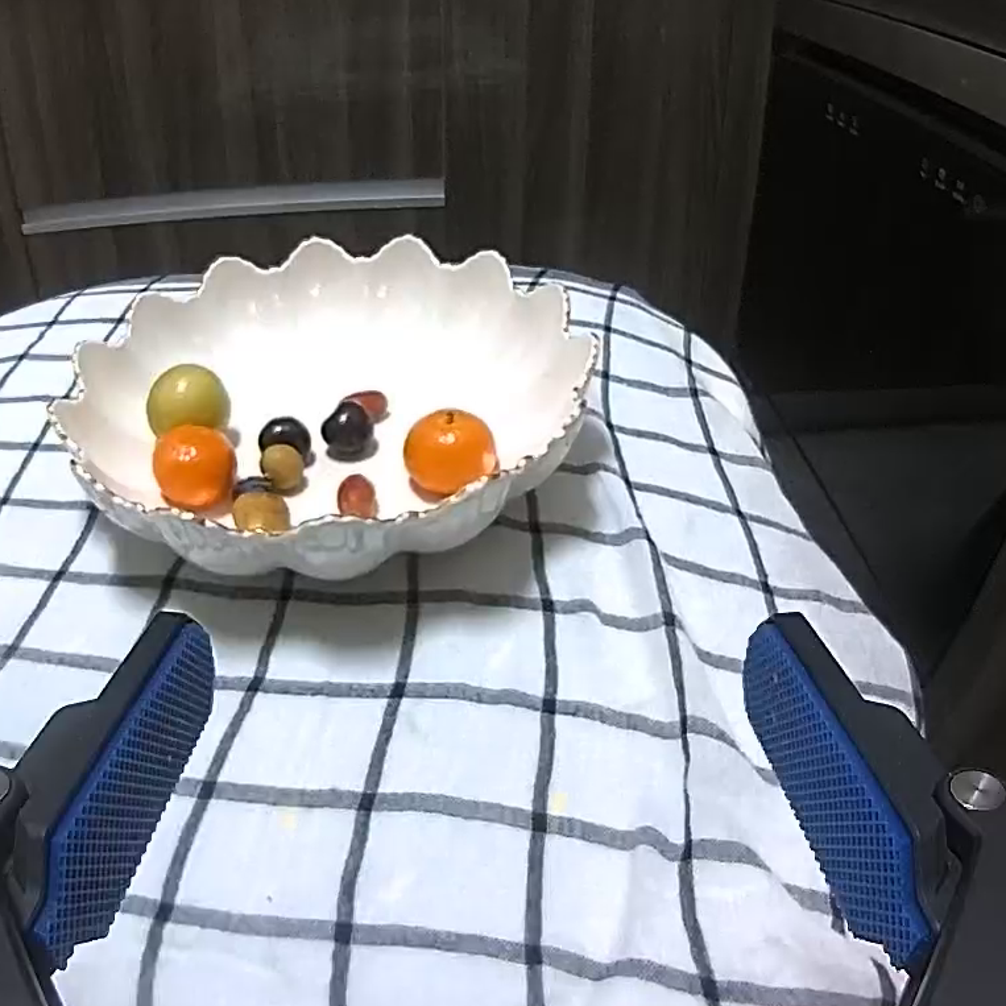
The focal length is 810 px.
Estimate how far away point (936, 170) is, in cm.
57.3
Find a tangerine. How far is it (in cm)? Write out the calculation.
Position in the image: (448, 452)
Edge pixels: (408, 470), (489, 429)
Size in the image = √((489 - 408)² + (470 - 429)²) = 91 px
True size ≈ 4.5 cm
Depth = focal length · true size / size in the image = 810 · 4.5 / 91 = 40.1 cm
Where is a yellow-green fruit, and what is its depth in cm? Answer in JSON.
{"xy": [185, 393], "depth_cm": 41.1}
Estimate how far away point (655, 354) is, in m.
0.521
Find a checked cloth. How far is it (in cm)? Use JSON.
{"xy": [477, 905], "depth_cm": 23.0}
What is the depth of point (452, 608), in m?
0.350
